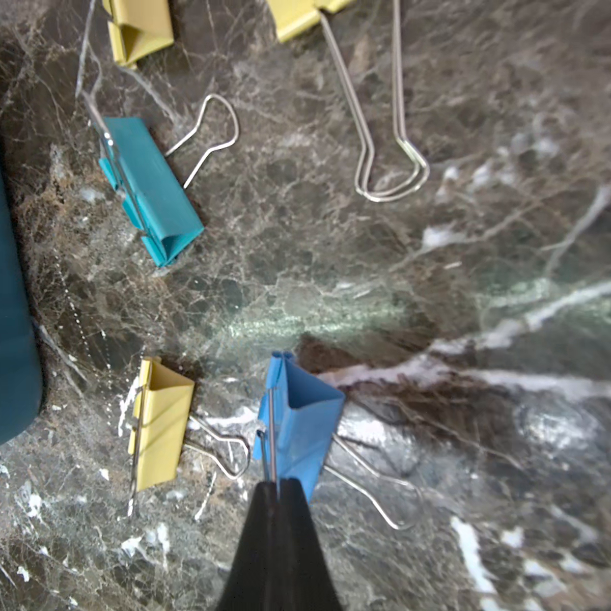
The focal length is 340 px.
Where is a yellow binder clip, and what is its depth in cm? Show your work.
Location: (161, 408)
Opposite edges: (130, 436), (243, 438)
Size in the image = sqrt((243 - 130)^2 + (438 - 436)^2) = 113 px
Physical size: about 4.8 cm
Depth = focal length * physical size / size in the image = 340 * 4.8 / 113 = 14.4 cm
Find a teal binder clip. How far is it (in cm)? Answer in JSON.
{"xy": [134, 166], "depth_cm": 12.8}
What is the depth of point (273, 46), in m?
0.117
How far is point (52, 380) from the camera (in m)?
0.203
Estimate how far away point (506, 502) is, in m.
0.111
